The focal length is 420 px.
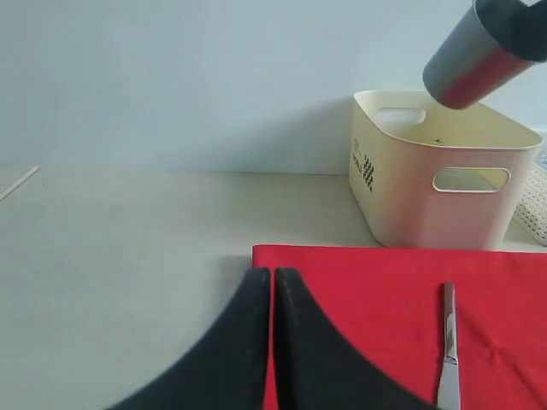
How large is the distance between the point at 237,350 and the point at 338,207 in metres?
0.550

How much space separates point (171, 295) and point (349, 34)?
0.436m

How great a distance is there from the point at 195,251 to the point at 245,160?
0.241 meters

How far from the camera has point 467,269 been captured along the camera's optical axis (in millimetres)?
463

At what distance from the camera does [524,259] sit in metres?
0.484

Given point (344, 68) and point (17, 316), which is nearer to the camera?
point (17, 316)

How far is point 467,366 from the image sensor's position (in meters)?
0.350

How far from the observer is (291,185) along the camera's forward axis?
26.56 inches

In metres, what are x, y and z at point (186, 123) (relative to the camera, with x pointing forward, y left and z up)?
(0.671, 0.136, 0.100)

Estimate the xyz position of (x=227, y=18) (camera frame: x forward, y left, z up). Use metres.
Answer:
(0.601, 0.063, 0.238)

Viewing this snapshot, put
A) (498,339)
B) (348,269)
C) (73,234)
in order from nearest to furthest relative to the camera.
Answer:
(498,339)
(348,269)
(73,234)

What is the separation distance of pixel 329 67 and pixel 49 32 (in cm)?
40.8

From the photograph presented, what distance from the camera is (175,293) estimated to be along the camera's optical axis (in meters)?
0.435

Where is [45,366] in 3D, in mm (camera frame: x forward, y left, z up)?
(354, 189, -151)

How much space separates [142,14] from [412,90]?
41.5cm

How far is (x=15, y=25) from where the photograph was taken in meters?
0.603

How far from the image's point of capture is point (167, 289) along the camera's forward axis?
440mm

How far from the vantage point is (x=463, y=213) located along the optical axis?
480 millimetres

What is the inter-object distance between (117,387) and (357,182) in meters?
0.407

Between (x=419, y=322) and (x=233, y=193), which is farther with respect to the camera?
(x=233, y=193)

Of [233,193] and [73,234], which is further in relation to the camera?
[233,193]

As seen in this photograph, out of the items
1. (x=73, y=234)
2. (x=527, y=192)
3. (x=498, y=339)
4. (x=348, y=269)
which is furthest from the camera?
(x=527, y=192)

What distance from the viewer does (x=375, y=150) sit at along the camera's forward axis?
1.697 feet
